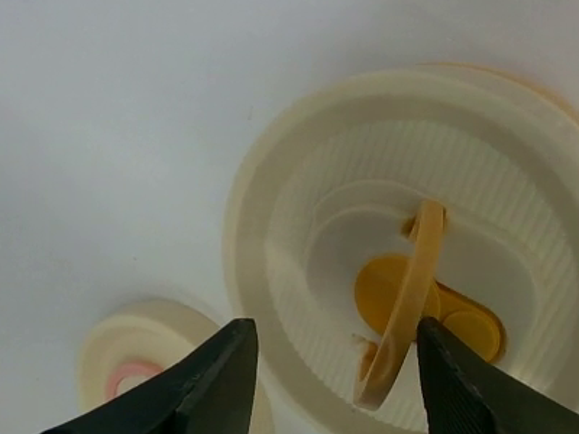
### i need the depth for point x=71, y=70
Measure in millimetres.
280 millimetres

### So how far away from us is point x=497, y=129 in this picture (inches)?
4.9 inches

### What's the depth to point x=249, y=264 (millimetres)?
173 millimetres

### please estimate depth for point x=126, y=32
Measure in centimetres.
25.7 centimetres

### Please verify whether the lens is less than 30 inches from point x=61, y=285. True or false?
true

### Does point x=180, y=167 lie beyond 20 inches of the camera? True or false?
false

